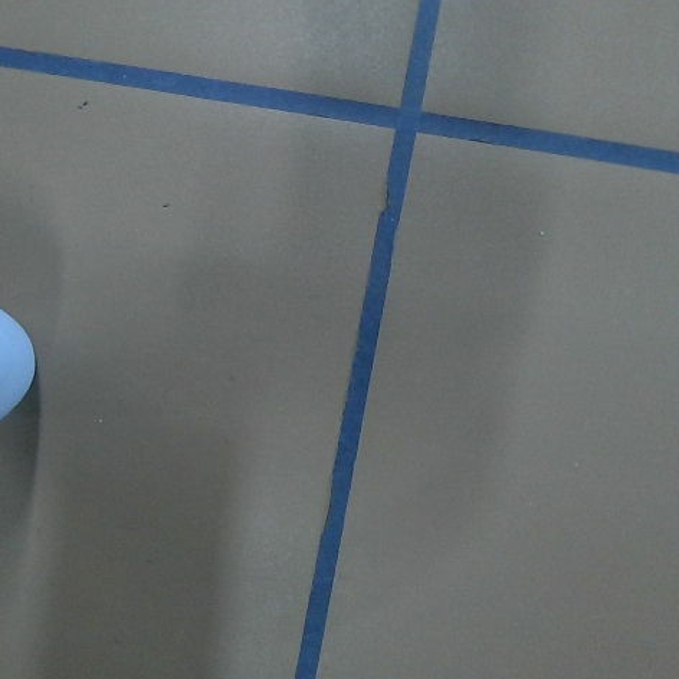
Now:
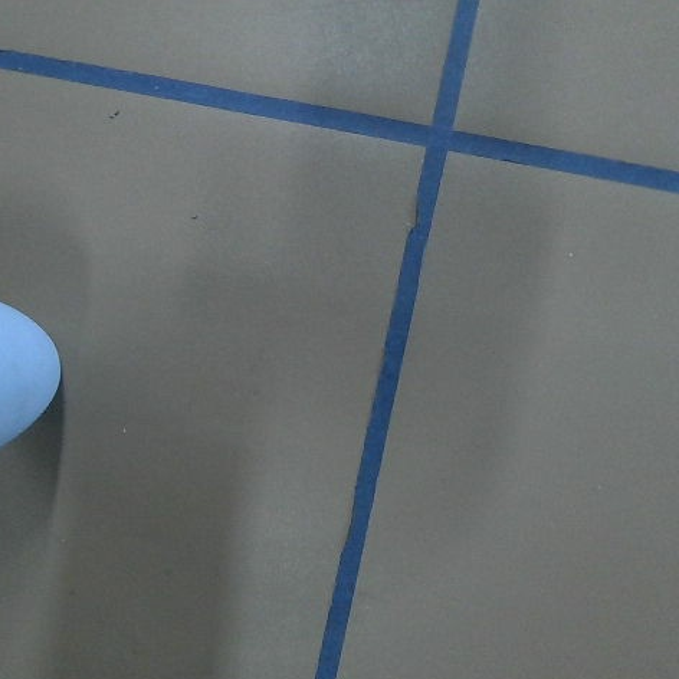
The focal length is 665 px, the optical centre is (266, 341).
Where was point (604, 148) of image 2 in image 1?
[573, 126]
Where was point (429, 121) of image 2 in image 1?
[397, 103]
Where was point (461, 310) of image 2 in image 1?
[433, 291]
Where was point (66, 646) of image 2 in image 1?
[49, 638]
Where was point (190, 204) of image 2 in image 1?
[161, 192]
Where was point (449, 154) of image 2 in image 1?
[418, 136]
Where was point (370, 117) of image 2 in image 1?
[338, 100]
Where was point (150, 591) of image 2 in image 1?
[131, 581]
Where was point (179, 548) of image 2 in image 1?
[158, 537]
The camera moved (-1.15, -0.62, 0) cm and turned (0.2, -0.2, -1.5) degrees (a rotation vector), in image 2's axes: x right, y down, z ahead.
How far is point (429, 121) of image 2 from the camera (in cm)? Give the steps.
In image 1: (397, 103)
Lens distortion: small
Corrected for the turn = (397, 103) rotated by (-0.2, 0.2, 1.5) degrees = (405, 109)
Disparity in x = 405 − 429 = -24 px
Pixels from centre = 405 − 266 = 139 px
Depth = (focal length × move right − pixels from centre × move ahead) / disparity = (665 × (-1.15) − 139 × 0) / (-24) = (-764.75 − 0) / (-24) = -764.75 / (-24) = 31.9 cm
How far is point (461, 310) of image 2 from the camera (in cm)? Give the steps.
In image 1: (433, 291)
Lens distortion: small
Corrected for the turn = (433, 291) rotated by (-0.2, 0.2, 1.5) degrees = (437, 298)
Disparity in x = 437 − 461 = -24 px
Pixels from centre = 437 − 266 = 171 px
Depth = (focal length × move right − pixels from centre × move ahead) / disparity = (665 × (-1.15) − 171 × 0) / (-24) = (-764.75 − 0) / (-24) = -764.75 / (-24) = 31.9 cm
